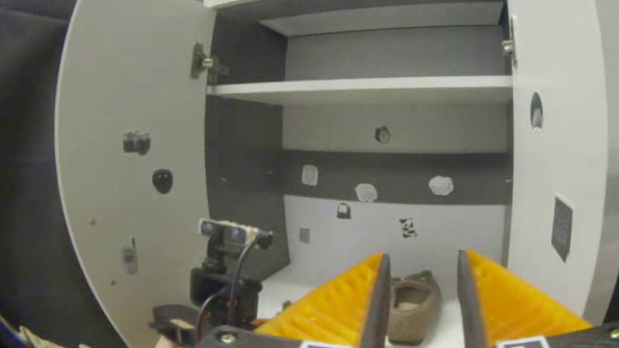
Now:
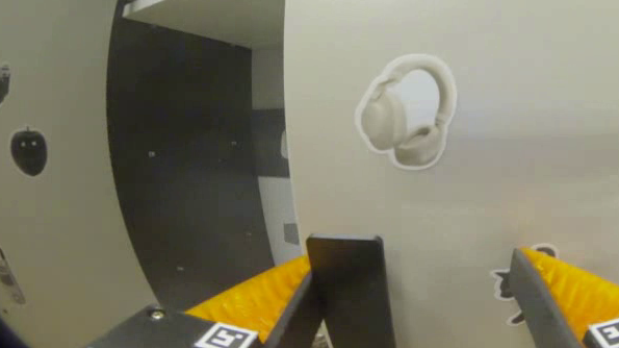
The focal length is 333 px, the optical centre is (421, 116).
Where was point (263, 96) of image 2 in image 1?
[289, 140]
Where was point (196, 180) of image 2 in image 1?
[247, 197]
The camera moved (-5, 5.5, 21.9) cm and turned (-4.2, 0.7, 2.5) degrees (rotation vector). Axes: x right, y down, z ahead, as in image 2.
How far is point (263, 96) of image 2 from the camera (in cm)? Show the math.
Match in image 1: (289, 140)
Lens distortion: too large to triangulate
Estimated depth ≈ 48.9 cm
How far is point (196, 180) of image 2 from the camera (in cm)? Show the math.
Match in image 1: (247, 197)
Lens distortion: too large to triangulate
Estimated depth ≈ 33.6 cm
